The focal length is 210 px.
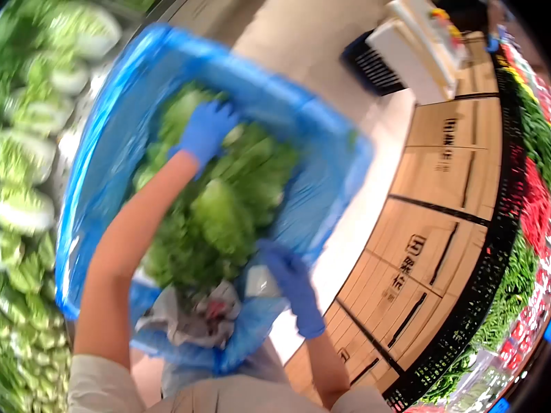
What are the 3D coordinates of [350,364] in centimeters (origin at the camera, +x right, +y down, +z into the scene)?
(47.9, 93.0, 94.8)

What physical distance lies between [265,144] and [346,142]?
0.204 meters

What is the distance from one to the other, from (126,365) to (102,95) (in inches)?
14.50

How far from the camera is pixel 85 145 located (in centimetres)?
21.6

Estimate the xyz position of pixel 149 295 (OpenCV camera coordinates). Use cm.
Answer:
(-30.4, 22.0, 41.7)

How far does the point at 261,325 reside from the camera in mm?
358

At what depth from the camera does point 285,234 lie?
44.4 cm

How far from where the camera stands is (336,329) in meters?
1.176

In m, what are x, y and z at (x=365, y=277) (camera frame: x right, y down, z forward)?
(0.588, 0.449, 1.216)

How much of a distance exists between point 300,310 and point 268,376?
294mm

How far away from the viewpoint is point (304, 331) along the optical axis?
281 millimetres

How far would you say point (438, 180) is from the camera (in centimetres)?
95.5

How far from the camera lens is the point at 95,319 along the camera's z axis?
13.2 centimetres

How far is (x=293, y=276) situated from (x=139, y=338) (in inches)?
14.39

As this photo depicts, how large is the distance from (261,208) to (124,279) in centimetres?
35.2

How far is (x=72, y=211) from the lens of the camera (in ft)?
0.751

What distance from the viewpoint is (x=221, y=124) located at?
358 millimetres

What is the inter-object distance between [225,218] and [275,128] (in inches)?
9.34
